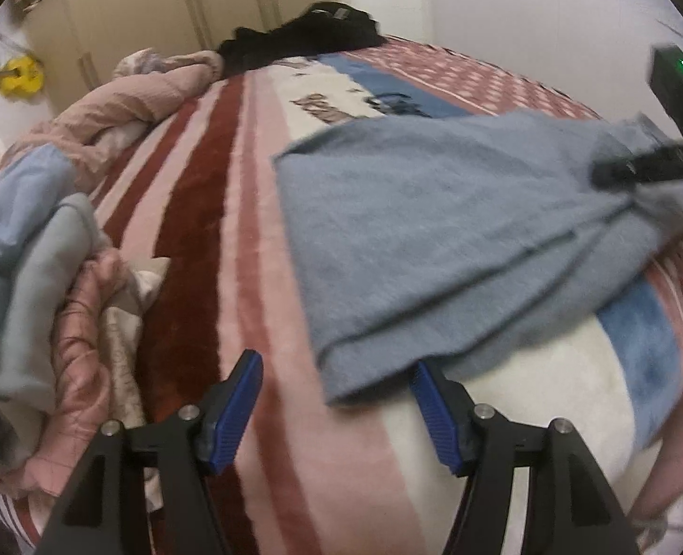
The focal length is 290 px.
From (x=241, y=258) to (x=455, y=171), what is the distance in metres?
0.164

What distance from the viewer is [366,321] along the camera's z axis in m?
0.119

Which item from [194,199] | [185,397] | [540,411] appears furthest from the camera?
[194,199]

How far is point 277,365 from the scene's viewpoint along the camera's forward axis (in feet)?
0.461

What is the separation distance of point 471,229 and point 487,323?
5.6cm

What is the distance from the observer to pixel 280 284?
171mm

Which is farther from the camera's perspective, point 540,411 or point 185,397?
point 185,397

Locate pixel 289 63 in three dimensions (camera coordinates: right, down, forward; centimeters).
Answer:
(-16.0, -67.5, 71.9)

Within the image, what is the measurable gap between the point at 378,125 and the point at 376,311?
6.87 inches

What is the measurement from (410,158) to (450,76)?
370mm

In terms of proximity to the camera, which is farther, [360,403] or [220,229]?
[220,229]

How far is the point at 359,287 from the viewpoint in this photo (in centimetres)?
13.2

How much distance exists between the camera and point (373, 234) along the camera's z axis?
0.504 feet

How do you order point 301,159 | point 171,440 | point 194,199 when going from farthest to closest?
1. point 194,199
2. point 301,159
3. point 171,440

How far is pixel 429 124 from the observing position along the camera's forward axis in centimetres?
21.4

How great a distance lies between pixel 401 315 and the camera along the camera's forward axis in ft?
0.400

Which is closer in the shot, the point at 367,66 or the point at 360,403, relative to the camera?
the point at 360,403

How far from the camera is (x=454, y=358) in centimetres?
11.8

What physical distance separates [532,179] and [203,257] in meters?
0.255

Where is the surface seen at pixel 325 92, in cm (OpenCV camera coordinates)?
(-2.6, -31.1, 41.6)

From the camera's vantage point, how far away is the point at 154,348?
0.509 ft

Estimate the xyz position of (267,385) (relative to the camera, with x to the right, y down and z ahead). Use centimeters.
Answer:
(-3.7, 5.4, 13.5)

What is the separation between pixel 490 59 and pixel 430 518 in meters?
2.566
